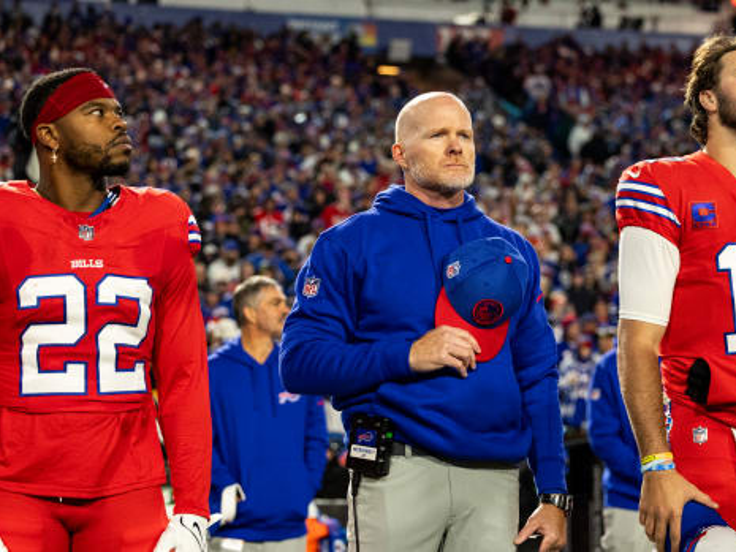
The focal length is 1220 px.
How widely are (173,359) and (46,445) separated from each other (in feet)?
1.40

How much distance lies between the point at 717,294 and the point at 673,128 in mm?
22412

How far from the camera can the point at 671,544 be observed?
3138 mm

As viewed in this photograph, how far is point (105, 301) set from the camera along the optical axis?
10.6 ft

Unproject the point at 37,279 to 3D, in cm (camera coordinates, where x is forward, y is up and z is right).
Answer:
(323, -1, -87)

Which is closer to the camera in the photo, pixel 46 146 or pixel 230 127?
pixel 46 146

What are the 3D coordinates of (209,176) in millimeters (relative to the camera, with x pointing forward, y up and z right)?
(16249, 1325, -2101)

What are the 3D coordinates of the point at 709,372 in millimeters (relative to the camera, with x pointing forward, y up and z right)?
(3266, -262, 927)

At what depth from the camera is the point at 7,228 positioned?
324cm

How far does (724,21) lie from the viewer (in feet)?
109

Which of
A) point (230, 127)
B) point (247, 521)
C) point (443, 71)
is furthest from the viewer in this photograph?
point (443, 71)

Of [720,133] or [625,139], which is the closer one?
[720,133]

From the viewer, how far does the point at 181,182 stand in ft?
52.9

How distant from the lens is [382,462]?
10.6ft

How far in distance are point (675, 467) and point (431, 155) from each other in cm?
110

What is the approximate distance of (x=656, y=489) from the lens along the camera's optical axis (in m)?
3.16

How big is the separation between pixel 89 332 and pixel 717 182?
1.77 meters

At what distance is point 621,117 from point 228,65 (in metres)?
8.20

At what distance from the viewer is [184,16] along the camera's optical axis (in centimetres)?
2549

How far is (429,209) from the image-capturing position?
349cm

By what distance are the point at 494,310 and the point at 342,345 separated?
426mm

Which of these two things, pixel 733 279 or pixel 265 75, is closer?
pixel 733 279

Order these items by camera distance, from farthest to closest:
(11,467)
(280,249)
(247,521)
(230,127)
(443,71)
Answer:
(443,71)
(230,127)
(280,249)
(247,521)
(11,467)
